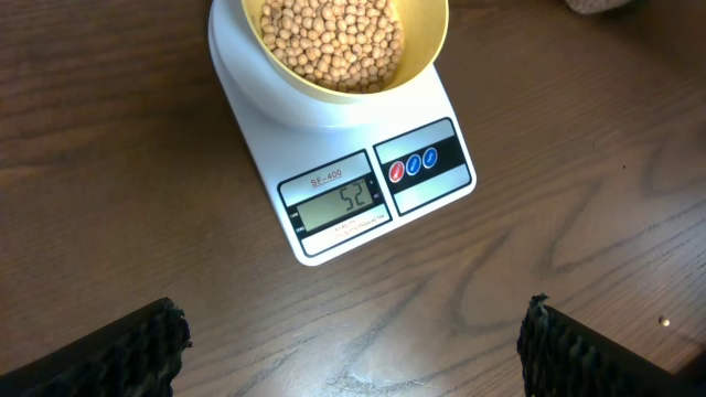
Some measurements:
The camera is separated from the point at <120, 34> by 24.6cm.
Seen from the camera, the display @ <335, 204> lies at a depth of 24.9cm.
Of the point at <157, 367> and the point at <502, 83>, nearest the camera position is the point at <157, 367>.
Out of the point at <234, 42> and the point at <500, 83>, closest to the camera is the point at <234, 42>.
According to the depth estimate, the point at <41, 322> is 21.8cm from the camera.
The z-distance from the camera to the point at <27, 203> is 22.3cm.
